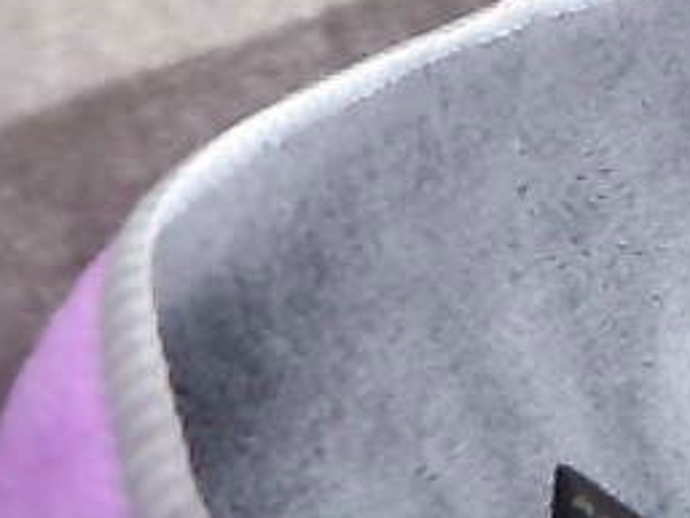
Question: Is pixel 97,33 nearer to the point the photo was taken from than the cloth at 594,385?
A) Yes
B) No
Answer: A

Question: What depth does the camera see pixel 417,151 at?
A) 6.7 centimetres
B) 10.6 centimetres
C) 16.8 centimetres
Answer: C

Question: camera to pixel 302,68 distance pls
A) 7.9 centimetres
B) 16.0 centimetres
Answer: B

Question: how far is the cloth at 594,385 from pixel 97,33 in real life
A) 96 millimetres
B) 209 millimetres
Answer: A

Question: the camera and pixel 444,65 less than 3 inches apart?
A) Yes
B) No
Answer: B

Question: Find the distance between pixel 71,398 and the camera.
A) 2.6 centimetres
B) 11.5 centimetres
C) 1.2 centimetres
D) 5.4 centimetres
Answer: B

